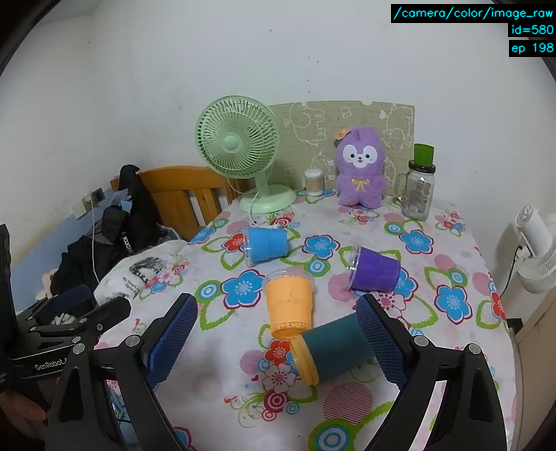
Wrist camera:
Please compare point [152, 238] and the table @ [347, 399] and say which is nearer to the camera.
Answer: the table @ [347, 399]
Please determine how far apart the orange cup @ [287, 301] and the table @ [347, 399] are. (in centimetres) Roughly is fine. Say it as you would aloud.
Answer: fifteen centimetres
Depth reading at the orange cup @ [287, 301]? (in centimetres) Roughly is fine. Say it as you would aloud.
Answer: twenty-six centimetres
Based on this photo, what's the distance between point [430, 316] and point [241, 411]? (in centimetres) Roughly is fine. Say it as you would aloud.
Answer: twenty-nine centimetres
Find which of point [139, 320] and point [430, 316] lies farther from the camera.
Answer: point [139, 320]
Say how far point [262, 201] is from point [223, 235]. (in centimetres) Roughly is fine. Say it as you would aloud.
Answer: sixteen centimetres
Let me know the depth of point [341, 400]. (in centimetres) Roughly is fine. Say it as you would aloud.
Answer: nineteen centimetres
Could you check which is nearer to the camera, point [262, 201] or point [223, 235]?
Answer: point [223, 235]
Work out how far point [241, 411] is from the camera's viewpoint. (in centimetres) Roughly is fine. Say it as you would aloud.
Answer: nineteen centimetres
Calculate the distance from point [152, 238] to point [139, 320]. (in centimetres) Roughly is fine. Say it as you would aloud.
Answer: seventy-one centimetres
